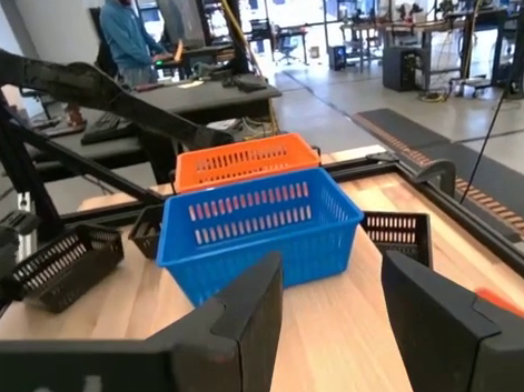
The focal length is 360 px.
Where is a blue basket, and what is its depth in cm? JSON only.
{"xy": [287, 212], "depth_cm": 37.6}
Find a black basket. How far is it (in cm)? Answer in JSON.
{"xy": [52, 278], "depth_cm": 52.2}
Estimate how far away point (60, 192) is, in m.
0.95
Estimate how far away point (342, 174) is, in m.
0.80
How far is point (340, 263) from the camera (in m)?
0.30
